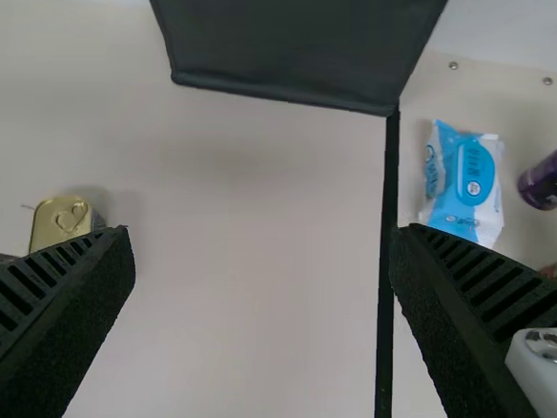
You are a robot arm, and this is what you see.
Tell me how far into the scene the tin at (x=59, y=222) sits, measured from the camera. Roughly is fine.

It's 38 cm away.

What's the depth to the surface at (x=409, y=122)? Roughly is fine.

Roughly 50 cm.

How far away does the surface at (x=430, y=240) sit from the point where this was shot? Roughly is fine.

Close to 10 cm.

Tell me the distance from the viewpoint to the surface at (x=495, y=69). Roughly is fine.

The depth is 54 cm.

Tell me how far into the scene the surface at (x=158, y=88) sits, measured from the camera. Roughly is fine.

Around 49 cm.

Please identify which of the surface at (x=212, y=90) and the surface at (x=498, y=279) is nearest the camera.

The surface at (x=498, y=279) sits closer.

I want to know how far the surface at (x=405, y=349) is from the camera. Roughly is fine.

It's about 39 cm away.

